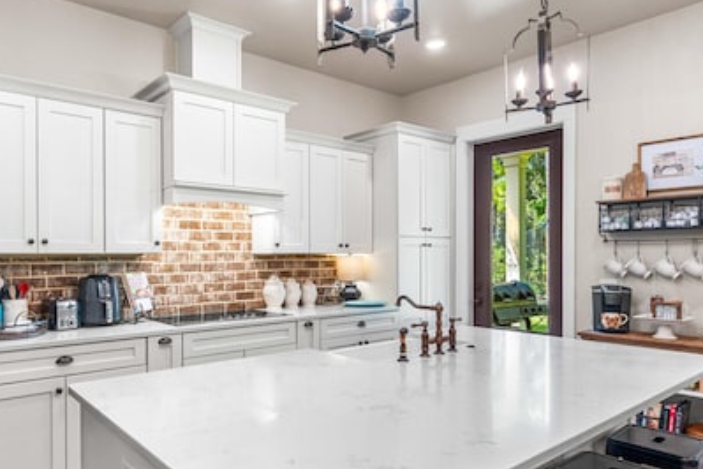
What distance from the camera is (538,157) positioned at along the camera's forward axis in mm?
4787

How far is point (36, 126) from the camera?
9.59 ft

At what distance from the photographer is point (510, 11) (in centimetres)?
386

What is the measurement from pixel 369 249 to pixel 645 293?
2.05 meters

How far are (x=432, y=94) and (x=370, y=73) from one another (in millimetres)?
747

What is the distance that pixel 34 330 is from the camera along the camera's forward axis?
2845 mm

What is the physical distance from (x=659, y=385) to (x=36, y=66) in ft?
11.8

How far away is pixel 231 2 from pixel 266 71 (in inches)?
40.2

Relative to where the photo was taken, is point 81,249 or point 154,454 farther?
point 81,249

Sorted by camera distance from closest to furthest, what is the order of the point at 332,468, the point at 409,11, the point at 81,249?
the point at 332,468 < the point at 409,11 < the point at 81,249

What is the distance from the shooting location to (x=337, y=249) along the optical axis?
4536mm

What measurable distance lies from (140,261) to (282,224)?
1121 millimetres

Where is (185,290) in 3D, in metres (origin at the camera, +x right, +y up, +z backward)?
(-1.21, -0.40, -3.85)

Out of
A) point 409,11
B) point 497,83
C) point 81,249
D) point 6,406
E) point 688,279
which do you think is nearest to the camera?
point 409,11

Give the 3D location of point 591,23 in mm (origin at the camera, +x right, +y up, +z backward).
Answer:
(1648, 1461, -4154)

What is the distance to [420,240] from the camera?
479cm

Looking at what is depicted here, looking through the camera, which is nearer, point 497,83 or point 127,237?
point 127,237

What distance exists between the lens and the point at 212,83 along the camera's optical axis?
11.9 feet

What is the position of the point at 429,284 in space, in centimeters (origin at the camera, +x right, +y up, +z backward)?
(65, -44, -481)

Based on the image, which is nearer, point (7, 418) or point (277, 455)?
point (277, 455)

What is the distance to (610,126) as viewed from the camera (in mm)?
4261

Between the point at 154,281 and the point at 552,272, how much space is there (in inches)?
123

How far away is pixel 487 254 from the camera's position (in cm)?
507
